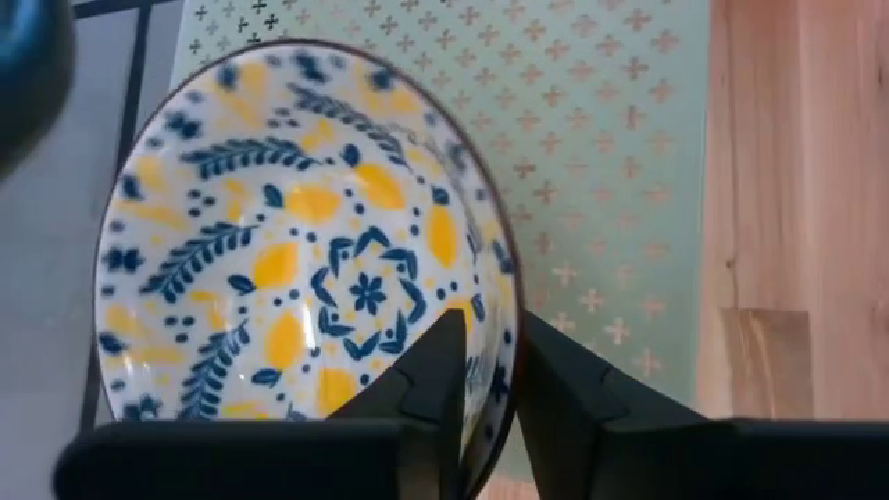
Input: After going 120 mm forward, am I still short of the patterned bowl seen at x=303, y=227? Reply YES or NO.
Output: NO
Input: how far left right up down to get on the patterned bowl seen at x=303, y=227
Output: You'd go 61 mm left and 10 mm up.
